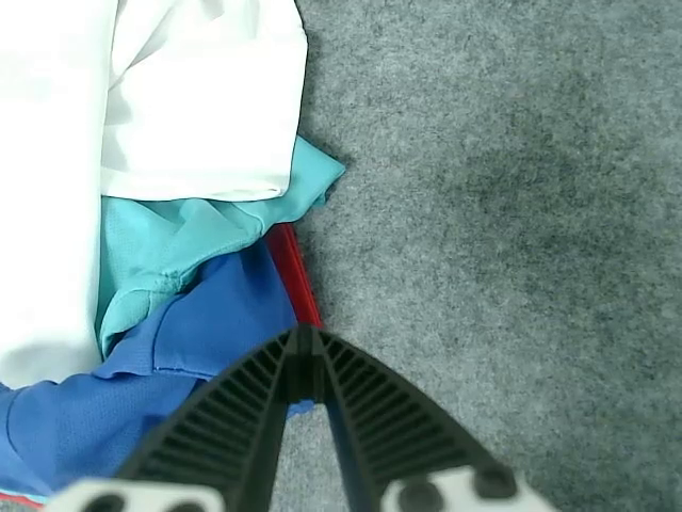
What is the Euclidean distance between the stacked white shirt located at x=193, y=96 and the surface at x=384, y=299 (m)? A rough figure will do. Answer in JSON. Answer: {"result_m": 0.14}
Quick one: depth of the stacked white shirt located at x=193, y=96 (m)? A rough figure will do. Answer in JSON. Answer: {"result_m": 0.24}
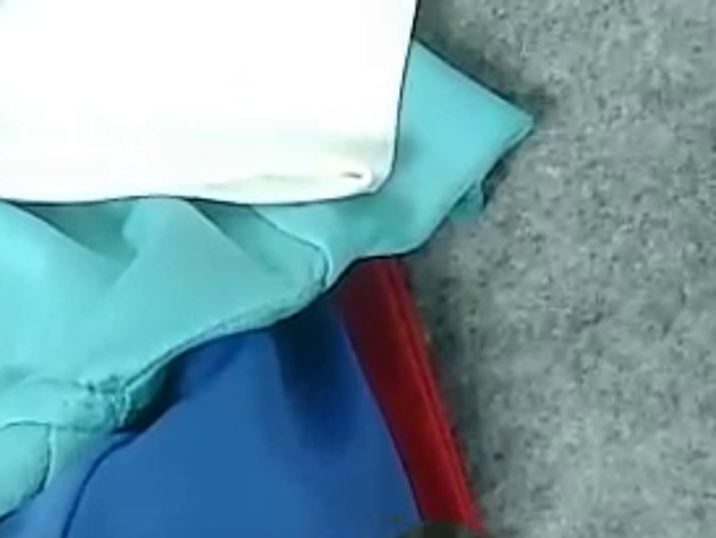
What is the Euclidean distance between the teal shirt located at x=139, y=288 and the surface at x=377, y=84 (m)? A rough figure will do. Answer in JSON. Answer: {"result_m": 0.07}
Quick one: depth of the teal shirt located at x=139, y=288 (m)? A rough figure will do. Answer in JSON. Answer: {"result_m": 0.22}
